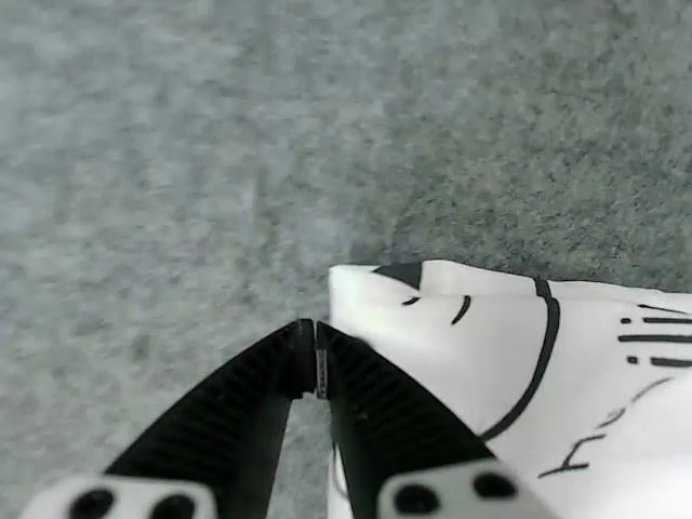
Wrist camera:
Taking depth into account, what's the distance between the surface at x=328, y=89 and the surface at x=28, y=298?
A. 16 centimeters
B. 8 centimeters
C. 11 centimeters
C. 11 centimeters
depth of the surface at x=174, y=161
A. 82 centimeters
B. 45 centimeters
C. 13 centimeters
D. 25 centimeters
C. 13 centimeters
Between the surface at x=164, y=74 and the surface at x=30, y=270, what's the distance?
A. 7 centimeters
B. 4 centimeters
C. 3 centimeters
A. 7 centimeters
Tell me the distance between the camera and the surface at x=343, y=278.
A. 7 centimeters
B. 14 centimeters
B. 14 centimeters
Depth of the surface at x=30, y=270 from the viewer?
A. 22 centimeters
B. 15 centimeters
B. 15 centimeters
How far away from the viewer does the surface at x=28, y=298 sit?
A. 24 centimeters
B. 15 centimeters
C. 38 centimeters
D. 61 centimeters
B. 15 centimeters
